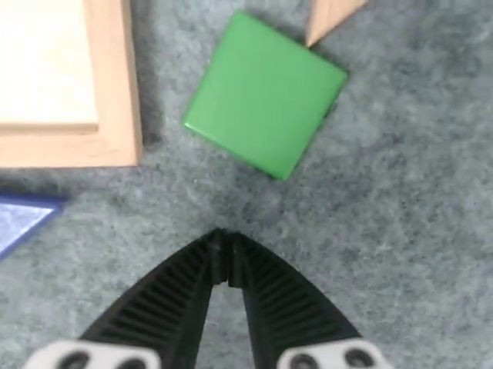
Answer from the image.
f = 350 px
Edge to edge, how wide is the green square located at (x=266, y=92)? 35 mm, roughly.
